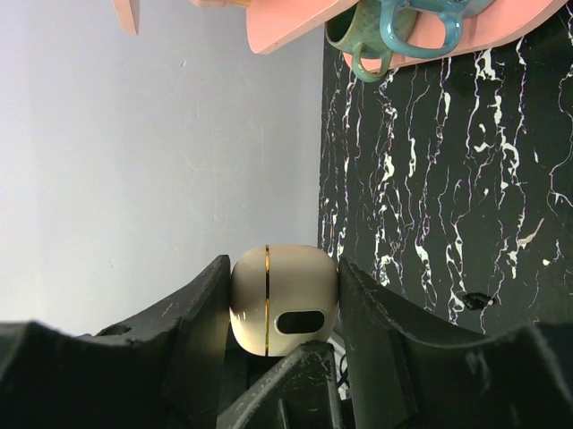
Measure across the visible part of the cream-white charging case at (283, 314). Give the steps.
Real size ≈ 4.5 cm
Opposite edges: (283, 245), (283, 355)
Size in pixels = 355 − 245 = 110 px
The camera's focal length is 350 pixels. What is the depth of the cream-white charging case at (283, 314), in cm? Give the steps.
Distance = focal length × real size / size in pixels = 350 × 4.5 / 110 = 14.3 cm
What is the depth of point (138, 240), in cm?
68.0
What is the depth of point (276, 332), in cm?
13.7
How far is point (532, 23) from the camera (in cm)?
29.7
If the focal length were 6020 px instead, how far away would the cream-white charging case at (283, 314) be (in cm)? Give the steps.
Distance = focal length × real size / size in pixels = 6020 × 4.5 / 110 = 246.3 cm
